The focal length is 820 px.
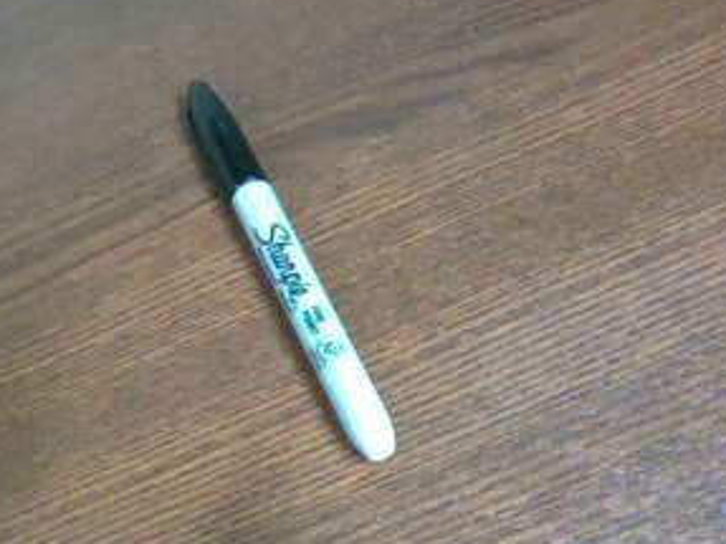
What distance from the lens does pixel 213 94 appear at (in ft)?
0.842

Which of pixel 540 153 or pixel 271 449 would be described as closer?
pixel 271 449

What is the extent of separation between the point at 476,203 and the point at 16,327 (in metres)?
0.136

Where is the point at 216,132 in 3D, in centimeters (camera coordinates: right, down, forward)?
(-4.5, -4.2, 24.6)

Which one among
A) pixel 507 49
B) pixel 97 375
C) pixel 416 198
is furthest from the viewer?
pixel 507 49

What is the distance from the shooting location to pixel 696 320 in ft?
0.701

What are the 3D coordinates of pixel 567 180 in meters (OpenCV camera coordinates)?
(0.053, -0.024, 0.239)

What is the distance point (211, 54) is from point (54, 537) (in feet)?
0.555

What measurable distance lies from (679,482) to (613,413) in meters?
0.019

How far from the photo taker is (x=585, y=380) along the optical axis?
207 millimetres

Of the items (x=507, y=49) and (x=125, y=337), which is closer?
(x=125, y=337)

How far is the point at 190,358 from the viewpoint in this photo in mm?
217

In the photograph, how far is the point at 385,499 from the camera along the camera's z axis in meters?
0.193

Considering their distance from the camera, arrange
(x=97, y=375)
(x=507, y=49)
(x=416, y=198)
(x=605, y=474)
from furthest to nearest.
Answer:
(x=507, y=49)
(x=416, y=198)
(x=97, y=375)
(x=605, y=474)

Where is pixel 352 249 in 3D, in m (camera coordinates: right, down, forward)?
(-0.004, -0.006, 0.232)

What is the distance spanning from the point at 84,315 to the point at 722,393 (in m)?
0.161

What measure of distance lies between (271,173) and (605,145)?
9.3 cm

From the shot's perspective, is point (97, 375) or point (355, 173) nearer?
point (97, 375)

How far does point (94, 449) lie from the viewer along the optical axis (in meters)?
0.204

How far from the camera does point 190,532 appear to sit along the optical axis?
0.627ft

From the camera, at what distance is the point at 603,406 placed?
0.203m

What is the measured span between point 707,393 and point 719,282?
3.0 centimetres

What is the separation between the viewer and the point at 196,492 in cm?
19.7
